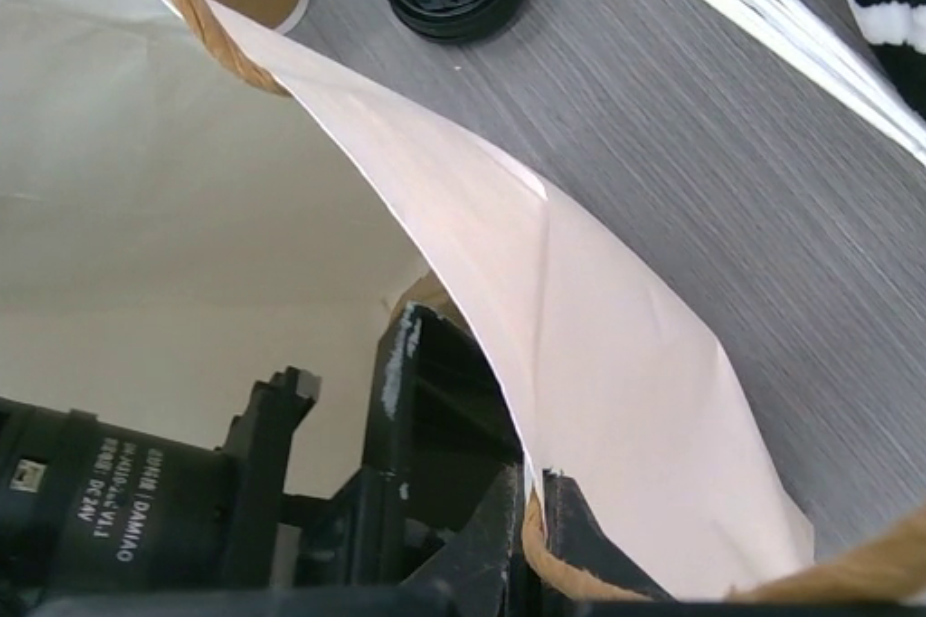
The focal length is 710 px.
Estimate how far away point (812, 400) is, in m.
0.388
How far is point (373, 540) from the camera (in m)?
0.146
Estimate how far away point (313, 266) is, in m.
0.327
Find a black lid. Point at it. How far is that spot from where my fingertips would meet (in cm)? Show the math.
Where the fingertips would meet: at (541, 490), depth ≈ 14.9 cm
Black lid: at (445, 6), depth ≈ 42.3 cm
Forward = object depth - fingertip depth = 42.3 - 14.9 = 27.4 cm
Right of the fingertips ≈ -6.3 cm
Down from the fingertips ≈ -25.7 cm
Distance = √(forward² + right² + down²) = √(27.4² + (-6.3)² + (-25.7)²) = 38.1 cm
